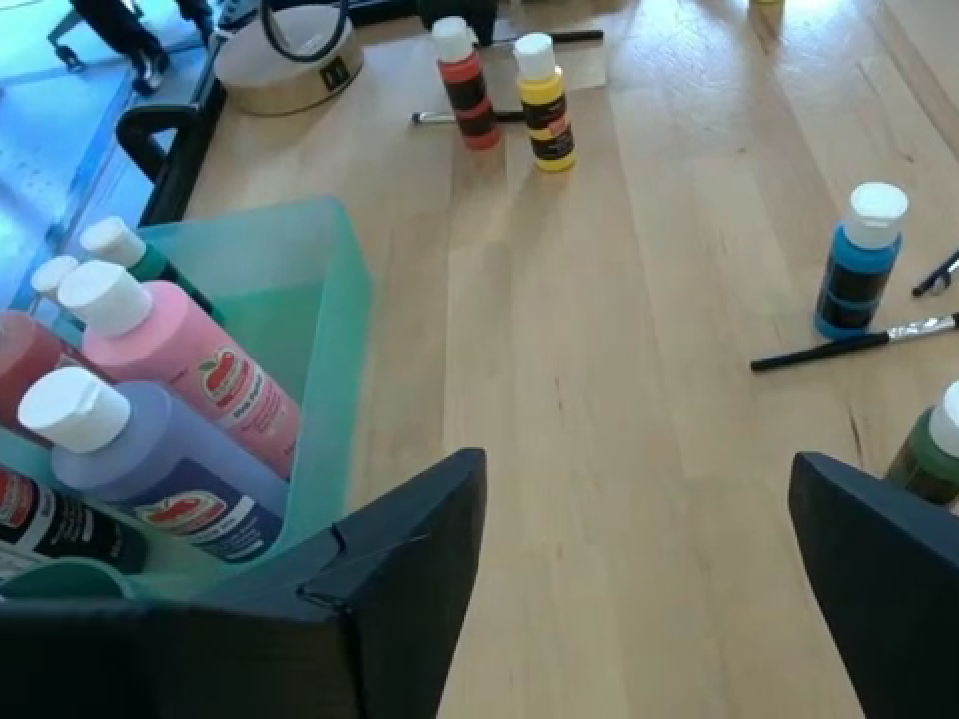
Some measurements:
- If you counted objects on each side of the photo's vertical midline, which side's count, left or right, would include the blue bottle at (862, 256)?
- Right
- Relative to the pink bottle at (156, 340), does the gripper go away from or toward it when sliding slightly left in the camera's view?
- Toward
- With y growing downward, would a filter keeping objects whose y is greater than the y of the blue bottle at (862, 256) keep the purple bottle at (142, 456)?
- Yes
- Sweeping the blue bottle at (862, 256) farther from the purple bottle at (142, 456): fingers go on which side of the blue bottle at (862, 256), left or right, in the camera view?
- Left
